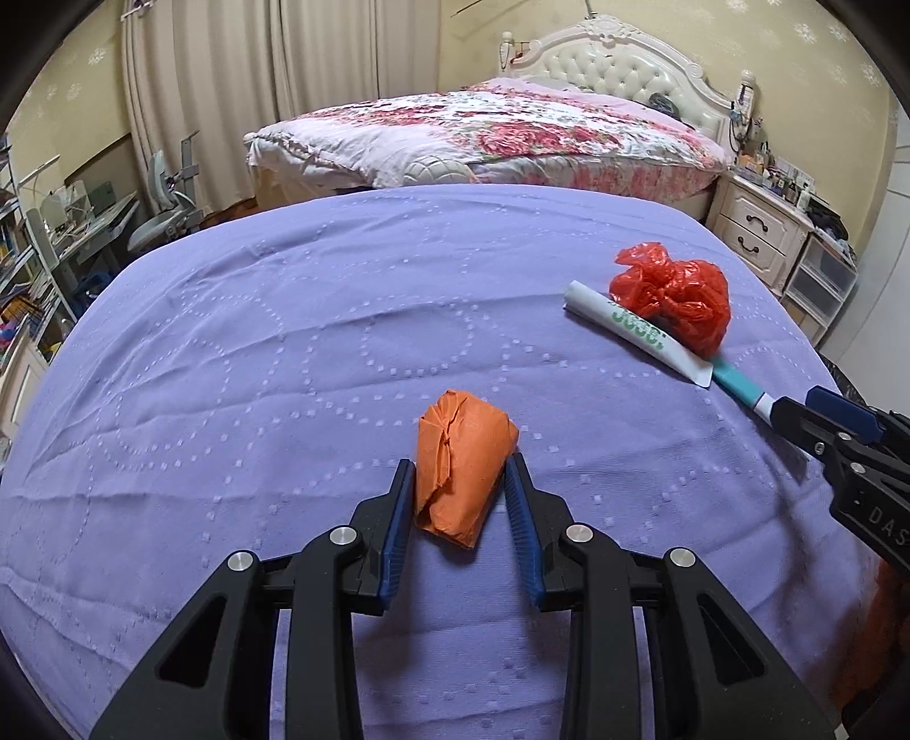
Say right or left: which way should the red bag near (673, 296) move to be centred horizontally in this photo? left
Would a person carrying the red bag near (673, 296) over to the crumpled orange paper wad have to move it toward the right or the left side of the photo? left
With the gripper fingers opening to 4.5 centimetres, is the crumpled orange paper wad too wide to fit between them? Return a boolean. False
